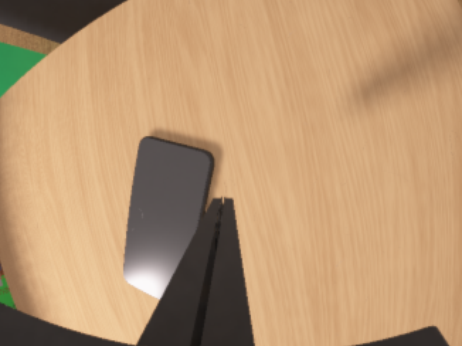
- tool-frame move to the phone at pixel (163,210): left: 2.3 inches, down: 1.5 inches and forward: 2.8 inches
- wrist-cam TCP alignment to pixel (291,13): right: 2.0 inches and up: 5.0 inches
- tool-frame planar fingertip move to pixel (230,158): right: 0.0 inches and up: 0.3 inches
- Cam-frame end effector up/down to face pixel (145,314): down
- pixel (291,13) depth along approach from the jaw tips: 3.5 inches
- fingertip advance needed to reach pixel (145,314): 2.4 inches
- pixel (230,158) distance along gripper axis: 2.9 inches
